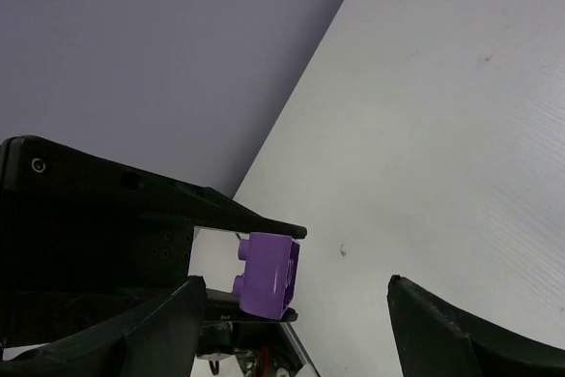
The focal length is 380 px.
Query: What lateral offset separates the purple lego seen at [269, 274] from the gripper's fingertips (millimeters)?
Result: 10 mm to the left
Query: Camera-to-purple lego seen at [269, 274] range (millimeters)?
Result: ~148 mm
